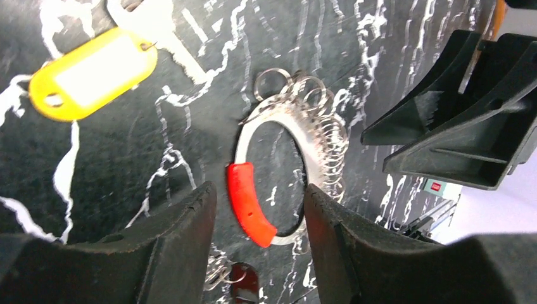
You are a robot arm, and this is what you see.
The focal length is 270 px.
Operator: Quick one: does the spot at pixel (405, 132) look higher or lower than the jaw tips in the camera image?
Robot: higher
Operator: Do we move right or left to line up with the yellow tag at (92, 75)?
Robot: left
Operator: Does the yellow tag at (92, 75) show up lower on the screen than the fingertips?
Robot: no
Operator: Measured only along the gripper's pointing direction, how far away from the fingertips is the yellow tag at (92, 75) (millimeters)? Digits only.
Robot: 8
